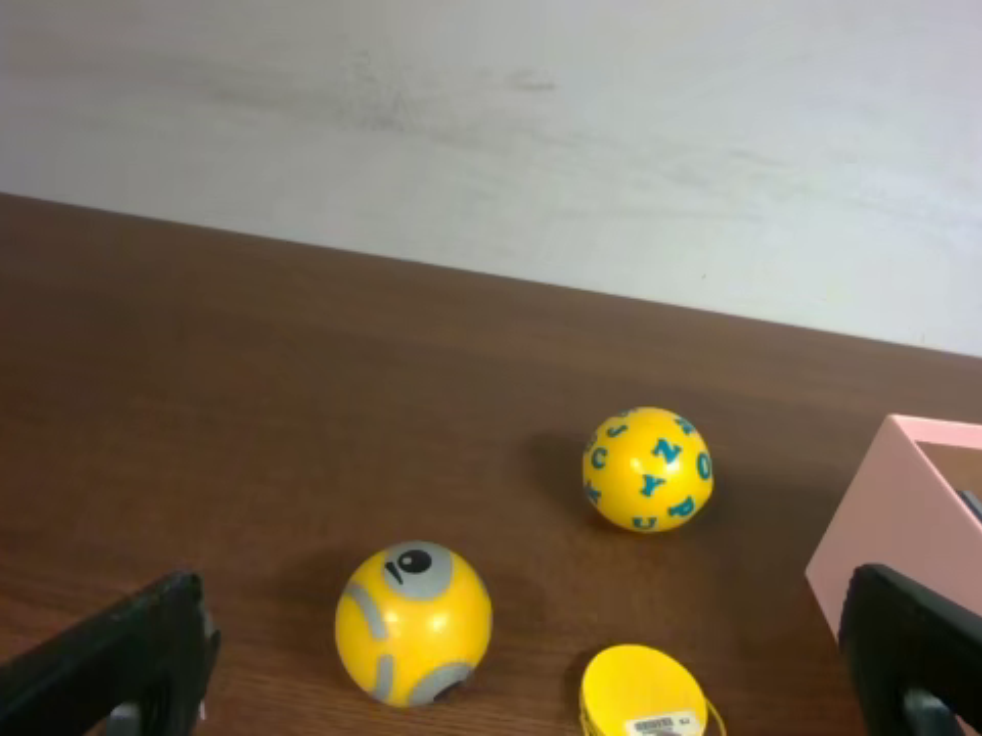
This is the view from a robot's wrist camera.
### If this photo were rotated 180 degrees, which would then sit nearer the top edge, the lettered ball at (647, 467) or the yellow ball at (416, 602)?
1. the lettered ball
2. the yellow ball
2

### With the camera looking straight north, which compass direction, west or east, leads from the lettered ball at (647, 467) toward the yellow ball at (416, 602)?
1. east
2. west
2

### If the arm picks up objects in order from the right of the image to the left, which does it grab first, the lettered ball at (647, 467) or the yellow ball at (416, 602)?
1. the yellow ball
2. the lettered ball
2

### Reading the picture as a north-up map, is the yellow ball at (416, 602) further south than the lettered ball at (647, 467)?
1. no
2. yes
2

